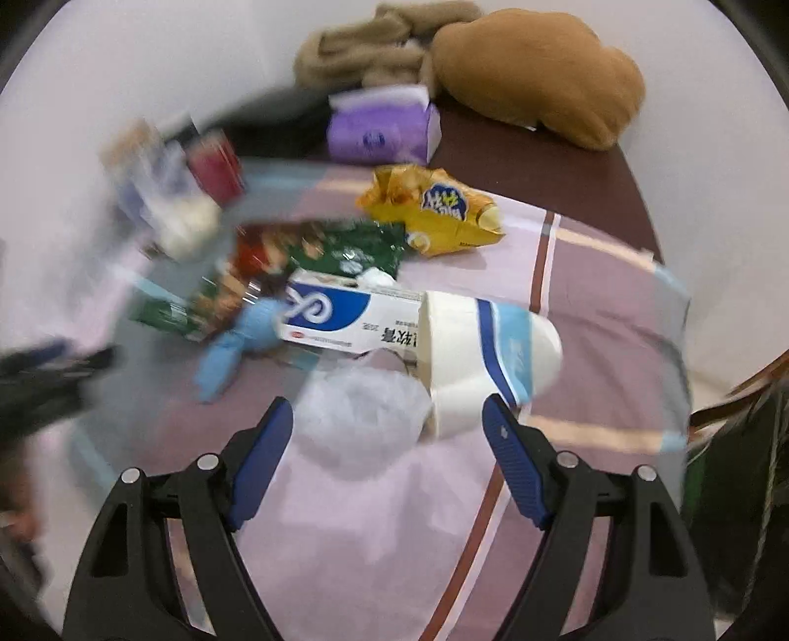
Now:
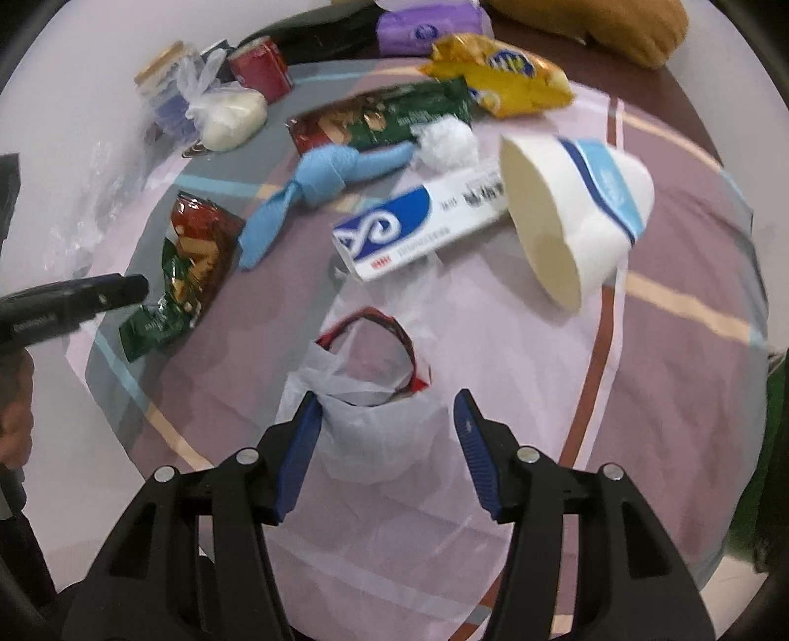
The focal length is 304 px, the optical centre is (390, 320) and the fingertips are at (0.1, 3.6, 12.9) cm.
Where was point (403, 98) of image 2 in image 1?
[342, 233]
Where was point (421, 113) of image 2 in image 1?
[355, 251]
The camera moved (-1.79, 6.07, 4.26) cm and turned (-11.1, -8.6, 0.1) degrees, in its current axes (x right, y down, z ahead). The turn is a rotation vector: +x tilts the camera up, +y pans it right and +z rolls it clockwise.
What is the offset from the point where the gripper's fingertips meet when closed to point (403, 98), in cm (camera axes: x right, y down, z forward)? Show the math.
In image 1: (342, 233)
Lens distortion: too large to triangulate
Depth ≈ 18.8 cm
Right of the camera ≈ 1.0 cm
Down from the camera ≈ -17.1 cm
Offset = (right, down, depth) − fingertips = (1.0, -17.1, 18.8) − (0.1, 3.6, 12.9) = (0.9, -20.7, 5.9) cm
Between the fingers? no
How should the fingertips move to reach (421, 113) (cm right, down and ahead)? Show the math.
In image 1: (355, 251)
Lens distortion: too large to triangulate
Depth ≈ 19.6 cm
Right of the camera ≈ 2.4 cm
Down from the camera ≈ -16.1 cm
Offset = (right, down, depth) − fingertips = (2.4, -16.1, 19.6) − (0.1, 3.6, 12.9) = (2.3, -19.7, 6.7) cm
Between the fingers? no
